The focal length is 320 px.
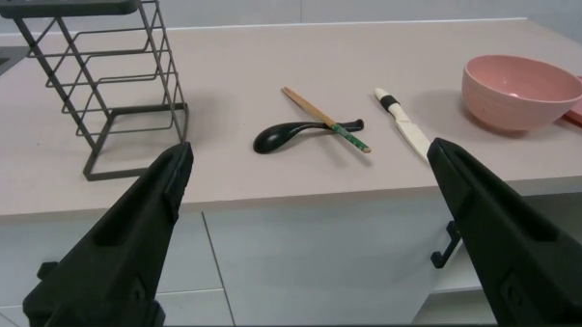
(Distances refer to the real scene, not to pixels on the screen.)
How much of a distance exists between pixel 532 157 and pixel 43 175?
64.4 cm

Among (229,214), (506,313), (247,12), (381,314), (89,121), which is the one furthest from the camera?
(247,12)

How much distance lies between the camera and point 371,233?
1.479ft

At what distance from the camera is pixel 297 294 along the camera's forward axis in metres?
0.563

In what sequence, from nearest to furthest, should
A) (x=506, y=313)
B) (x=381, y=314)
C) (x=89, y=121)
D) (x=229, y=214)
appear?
1. (x=506, y=313)
2. (x=229, y=214)
3. (x=89, y=121)
4. (x=381, y=314)

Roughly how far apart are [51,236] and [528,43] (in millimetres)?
1007

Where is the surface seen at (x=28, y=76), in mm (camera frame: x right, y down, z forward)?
(-506, -167, 610)

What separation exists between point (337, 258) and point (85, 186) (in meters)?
0.360

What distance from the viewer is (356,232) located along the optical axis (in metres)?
0.445

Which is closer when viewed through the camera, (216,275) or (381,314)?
(216,275)

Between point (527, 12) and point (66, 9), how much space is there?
1073mm

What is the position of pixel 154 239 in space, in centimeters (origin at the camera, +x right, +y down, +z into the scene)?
(-4.0, 2.2, 9.3)

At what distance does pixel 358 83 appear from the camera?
0.585m

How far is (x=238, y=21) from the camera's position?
822 millimetres

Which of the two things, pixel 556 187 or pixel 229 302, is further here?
pixel 229 302

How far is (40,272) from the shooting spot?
1.500ft

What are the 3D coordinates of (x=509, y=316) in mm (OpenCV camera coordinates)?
(58, 40, 82)

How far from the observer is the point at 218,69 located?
2.071 feet

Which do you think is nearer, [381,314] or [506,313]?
[506,313]

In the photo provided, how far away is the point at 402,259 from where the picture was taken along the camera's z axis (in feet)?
1.684

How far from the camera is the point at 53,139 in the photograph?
45.8 centimetres

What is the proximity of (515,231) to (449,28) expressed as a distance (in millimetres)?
901

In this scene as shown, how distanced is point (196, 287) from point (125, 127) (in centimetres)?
27.8
